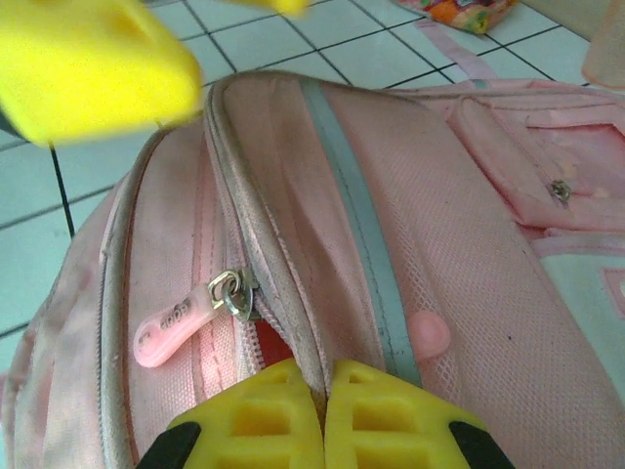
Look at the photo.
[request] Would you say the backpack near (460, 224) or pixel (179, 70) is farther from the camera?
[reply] The backpack near (460, 224), by depth.
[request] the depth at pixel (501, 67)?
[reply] The camera is 43.4 centimeters from pixel (501, 67).
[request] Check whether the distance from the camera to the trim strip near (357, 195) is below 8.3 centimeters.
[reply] no
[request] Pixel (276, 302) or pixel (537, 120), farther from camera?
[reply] The farther one is pixel (537, 120).
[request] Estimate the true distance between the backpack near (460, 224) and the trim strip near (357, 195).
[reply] Just about 5.1 centimeters.
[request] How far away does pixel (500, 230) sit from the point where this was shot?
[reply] Estimated at 17.0 centimeters.
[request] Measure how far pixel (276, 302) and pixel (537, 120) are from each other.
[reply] Close to 25.9 centimeters.
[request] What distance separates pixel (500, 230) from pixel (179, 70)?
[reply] I get 14.8 centimeters.
